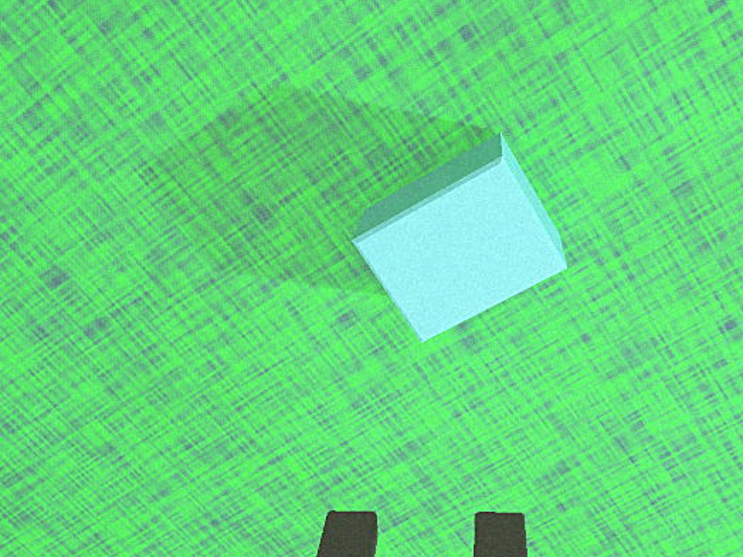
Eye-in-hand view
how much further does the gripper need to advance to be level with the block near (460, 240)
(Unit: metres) 0.117
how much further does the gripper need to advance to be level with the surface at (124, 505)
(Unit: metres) 0.149
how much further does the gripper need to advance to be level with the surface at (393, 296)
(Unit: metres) 0.117
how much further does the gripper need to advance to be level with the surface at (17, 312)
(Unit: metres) 0.151
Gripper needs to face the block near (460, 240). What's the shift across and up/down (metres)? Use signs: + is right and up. 0.004, 0.011
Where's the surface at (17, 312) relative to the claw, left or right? left
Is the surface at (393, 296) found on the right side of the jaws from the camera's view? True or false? false
